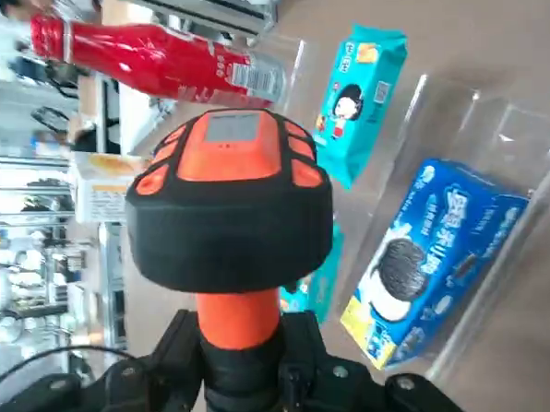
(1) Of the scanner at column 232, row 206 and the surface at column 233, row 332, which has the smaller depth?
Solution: scanner at column 232, row 206
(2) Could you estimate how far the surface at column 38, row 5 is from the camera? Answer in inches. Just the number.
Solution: 84.4
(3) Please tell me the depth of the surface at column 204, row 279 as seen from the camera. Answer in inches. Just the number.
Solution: 3.3
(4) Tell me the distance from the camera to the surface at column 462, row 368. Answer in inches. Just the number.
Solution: 13.2
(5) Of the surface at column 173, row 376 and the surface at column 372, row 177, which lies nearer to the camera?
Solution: surface at column 173, row 376
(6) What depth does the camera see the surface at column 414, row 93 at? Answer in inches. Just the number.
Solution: 14.9
